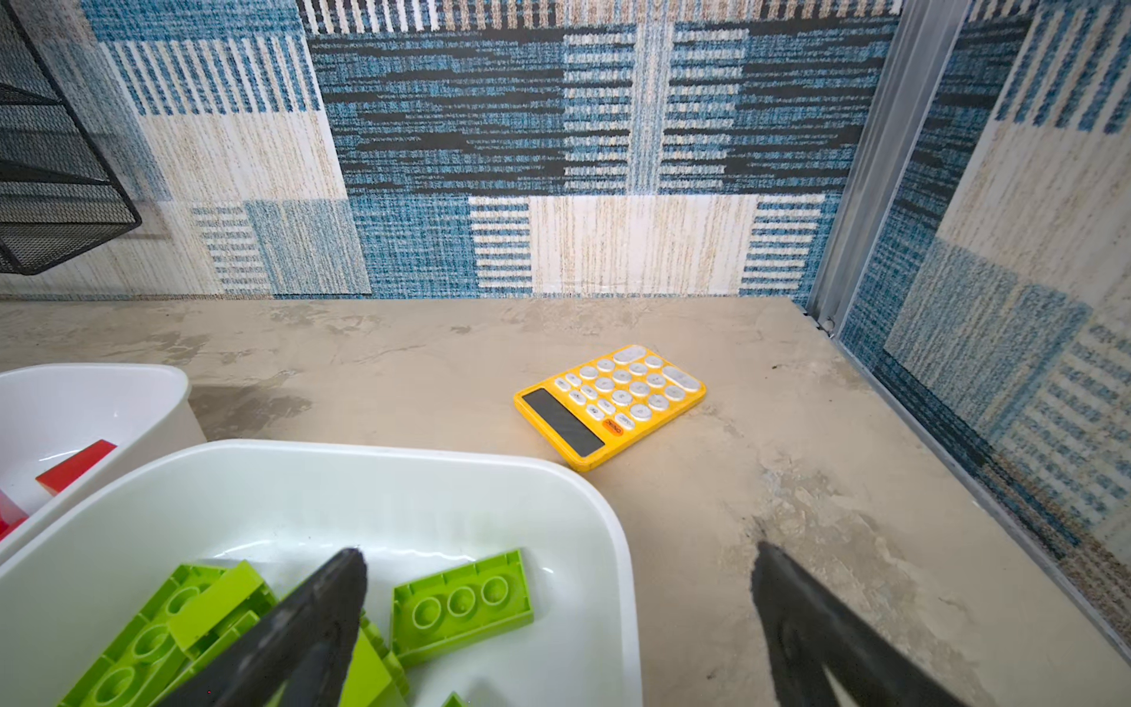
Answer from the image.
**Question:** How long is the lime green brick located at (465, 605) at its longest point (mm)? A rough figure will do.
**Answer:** 64mm

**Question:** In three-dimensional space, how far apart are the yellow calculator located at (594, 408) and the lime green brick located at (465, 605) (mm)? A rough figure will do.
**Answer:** 146mm

